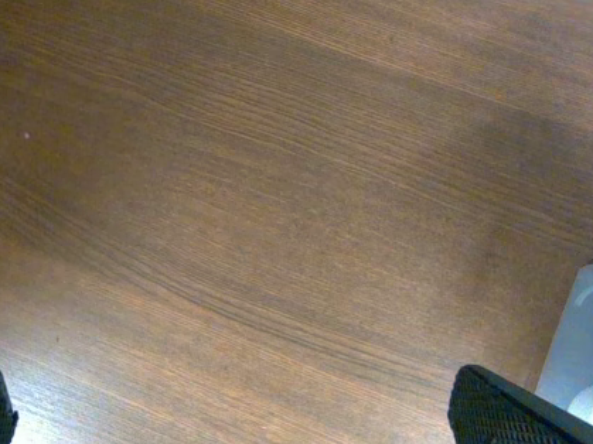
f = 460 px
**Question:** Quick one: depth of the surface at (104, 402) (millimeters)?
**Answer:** About 412 millimeters.

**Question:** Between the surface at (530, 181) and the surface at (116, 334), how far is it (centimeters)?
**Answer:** approx 40.1 centimeters

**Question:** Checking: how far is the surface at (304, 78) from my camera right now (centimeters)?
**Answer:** Roughly 44.0 centimeters from the viewpoint.

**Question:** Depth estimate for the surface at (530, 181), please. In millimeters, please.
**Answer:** Around 434 millimeters.

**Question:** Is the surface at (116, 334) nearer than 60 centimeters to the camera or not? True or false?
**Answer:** true

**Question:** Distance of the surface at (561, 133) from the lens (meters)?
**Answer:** About 0.439 meters from the camera.

